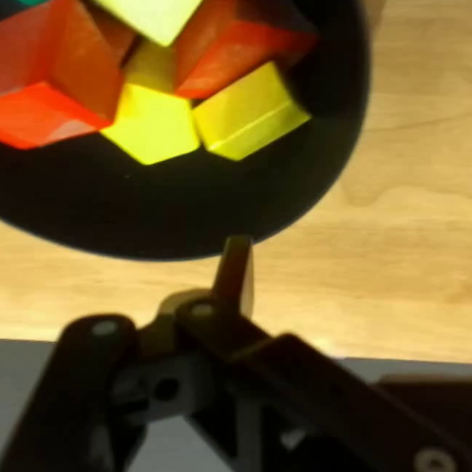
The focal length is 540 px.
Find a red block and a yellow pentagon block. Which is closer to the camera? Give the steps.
Red block: at (246, 29), depth ≈ 17.9 cm
Yellow pentagon block: at (252, 113), depth ≈ 20.0 cm
Comparison: 17.9 < 20.0
Closer to the camera: red block
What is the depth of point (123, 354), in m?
0.10
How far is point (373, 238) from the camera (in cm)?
31.2
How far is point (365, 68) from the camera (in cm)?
16.2
